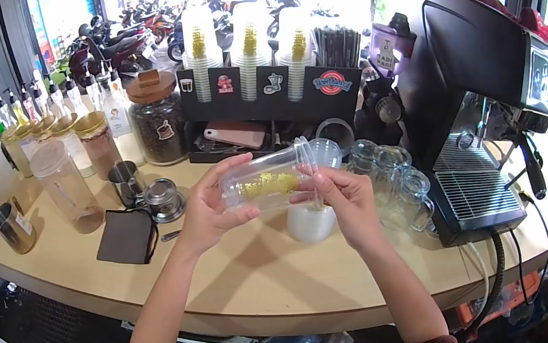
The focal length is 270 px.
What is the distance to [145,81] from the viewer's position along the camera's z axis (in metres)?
0.543

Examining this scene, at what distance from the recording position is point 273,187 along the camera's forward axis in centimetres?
30.6

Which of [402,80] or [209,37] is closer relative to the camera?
[209,37]

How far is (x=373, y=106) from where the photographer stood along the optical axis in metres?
0.569

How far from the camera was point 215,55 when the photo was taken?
55.5 cm

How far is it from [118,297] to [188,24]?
1.868 ft

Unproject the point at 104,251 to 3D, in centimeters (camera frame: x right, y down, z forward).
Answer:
(-34.9, 17.2, 46.5)

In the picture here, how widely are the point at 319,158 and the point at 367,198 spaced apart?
0.151m

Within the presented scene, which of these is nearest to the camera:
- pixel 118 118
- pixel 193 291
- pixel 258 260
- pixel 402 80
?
pixel 193 291

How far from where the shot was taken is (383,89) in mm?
553

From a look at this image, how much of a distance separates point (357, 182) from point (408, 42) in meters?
0.391

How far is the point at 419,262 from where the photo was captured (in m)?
0.478

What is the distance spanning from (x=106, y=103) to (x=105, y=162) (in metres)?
0.157

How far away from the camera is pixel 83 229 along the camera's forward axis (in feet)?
1.532

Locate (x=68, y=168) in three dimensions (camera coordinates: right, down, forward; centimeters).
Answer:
(-42.4, -0.3, 44.1)

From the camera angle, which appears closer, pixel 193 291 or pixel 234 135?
pixel 193 291

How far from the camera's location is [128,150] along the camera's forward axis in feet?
2.029

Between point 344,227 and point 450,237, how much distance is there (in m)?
0.311

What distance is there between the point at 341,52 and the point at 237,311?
543 mm

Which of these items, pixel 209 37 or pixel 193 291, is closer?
pixel 193 291

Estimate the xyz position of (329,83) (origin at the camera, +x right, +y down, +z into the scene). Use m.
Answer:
(0.123, -0.191, 0.559)

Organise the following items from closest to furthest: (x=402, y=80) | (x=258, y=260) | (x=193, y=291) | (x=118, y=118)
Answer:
(x=193, y=291) → (x=258, y=260) → (x=118, y=118) → (x=402, y=80)

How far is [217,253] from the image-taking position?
49.6cm
